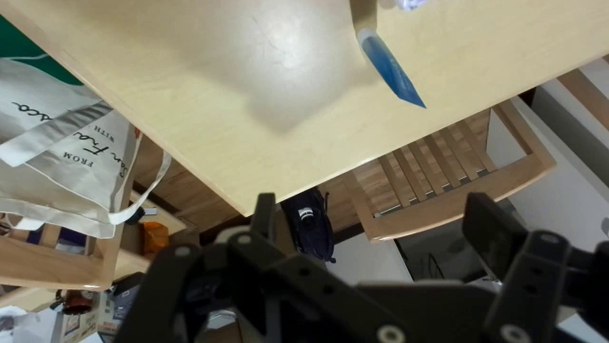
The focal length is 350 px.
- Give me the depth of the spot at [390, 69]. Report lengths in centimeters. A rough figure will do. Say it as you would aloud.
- Forty-three centimetres.
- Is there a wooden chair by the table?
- Yes, there is
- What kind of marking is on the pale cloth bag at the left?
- Dark printed lettering
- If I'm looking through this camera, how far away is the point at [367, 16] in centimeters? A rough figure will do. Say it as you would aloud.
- Forty-eight centimetres.
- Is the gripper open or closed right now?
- The gripper looks open, with its two sides apart.
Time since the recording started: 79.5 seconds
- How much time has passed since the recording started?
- 79.5 seconds
